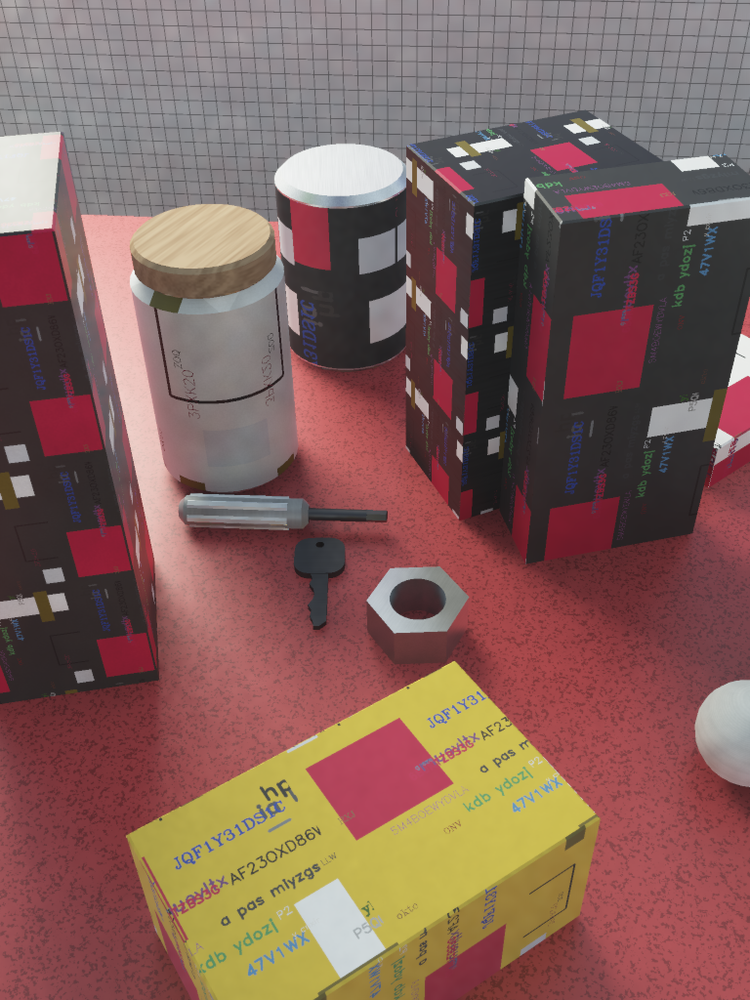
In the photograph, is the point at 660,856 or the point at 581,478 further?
the point at 581,478

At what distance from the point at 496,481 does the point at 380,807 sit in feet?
0.72

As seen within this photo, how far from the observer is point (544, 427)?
1.494 feet

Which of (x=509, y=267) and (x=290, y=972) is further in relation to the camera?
(x=509, y=267)

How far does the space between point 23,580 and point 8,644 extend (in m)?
0.04

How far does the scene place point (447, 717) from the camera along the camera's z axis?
36.7 centimetres

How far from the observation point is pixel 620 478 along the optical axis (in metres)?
0.49

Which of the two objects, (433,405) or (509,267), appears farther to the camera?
(433,405)

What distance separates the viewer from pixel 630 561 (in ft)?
1.67

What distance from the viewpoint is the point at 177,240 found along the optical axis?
48.5 cm

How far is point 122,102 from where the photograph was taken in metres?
0.94

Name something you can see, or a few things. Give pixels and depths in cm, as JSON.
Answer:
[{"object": "box", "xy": [372, 857], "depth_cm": 32.7}]

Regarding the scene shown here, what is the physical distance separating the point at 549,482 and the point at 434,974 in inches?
8.64

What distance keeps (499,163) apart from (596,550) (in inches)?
7.26

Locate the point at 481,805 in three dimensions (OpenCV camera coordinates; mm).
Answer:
(34, 96, 341)

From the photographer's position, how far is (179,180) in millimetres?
985

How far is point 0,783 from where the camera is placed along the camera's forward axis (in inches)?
16.64

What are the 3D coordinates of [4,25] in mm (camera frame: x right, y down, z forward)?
(-313, -400, 910)
